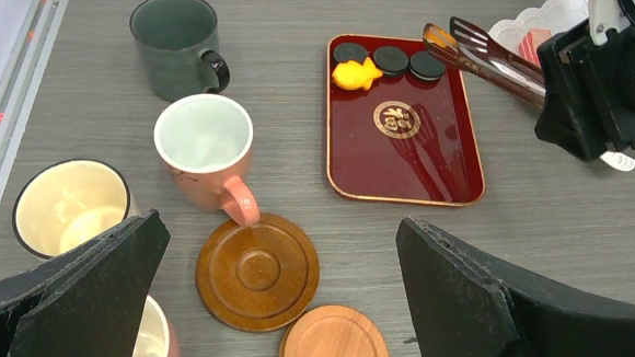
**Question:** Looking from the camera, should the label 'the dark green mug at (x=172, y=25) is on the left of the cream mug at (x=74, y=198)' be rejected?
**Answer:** yes

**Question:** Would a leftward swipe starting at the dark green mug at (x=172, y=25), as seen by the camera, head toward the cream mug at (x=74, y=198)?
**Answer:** yes

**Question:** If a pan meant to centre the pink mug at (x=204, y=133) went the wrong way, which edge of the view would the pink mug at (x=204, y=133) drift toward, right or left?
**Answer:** left

